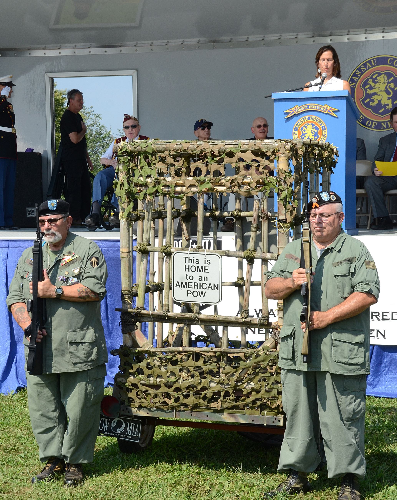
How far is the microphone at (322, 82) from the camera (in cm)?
528.1
